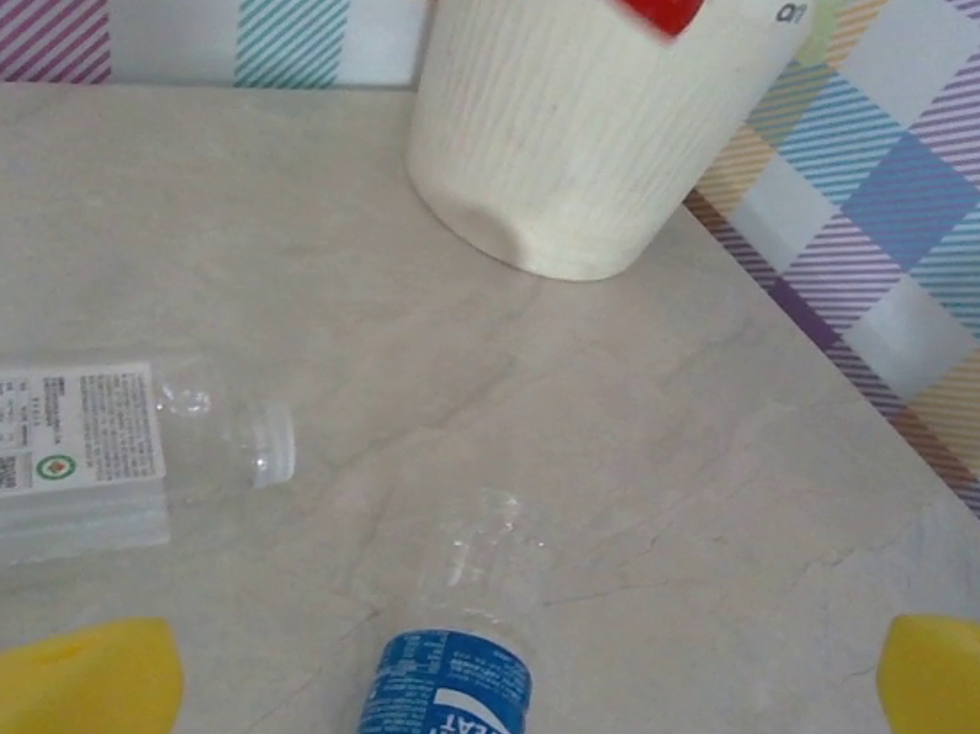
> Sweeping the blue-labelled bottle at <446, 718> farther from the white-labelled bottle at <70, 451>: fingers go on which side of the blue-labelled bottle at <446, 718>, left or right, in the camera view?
left
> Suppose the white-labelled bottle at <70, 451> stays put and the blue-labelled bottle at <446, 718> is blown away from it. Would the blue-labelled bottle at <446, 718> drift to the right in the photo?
yes
